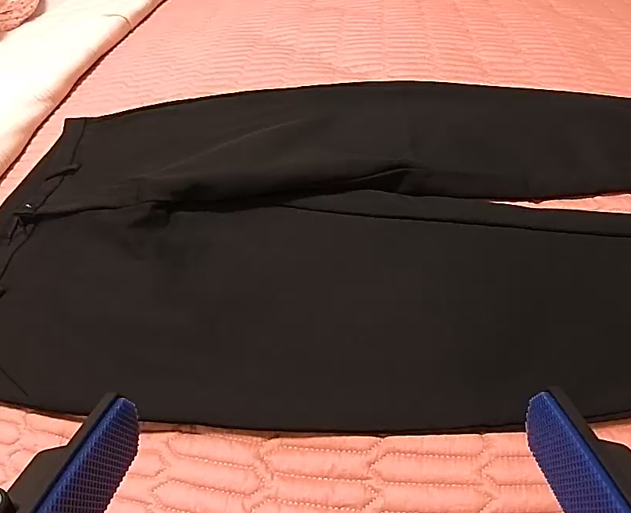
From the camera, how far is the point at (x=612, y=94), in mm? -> It's roughly 556 millimeters from the lens.
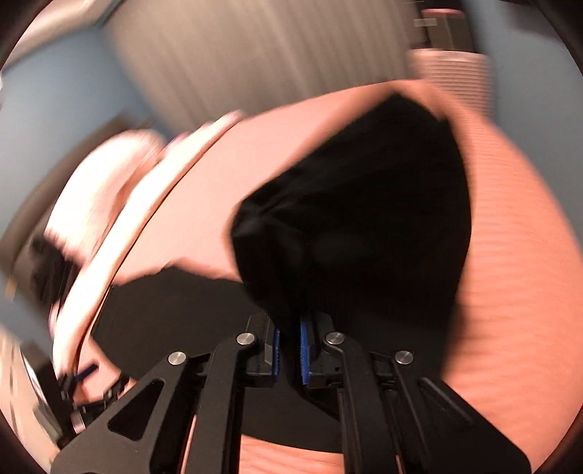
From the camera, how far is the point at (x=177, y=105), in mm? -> It's roughly 1599 millimeters from the lens.
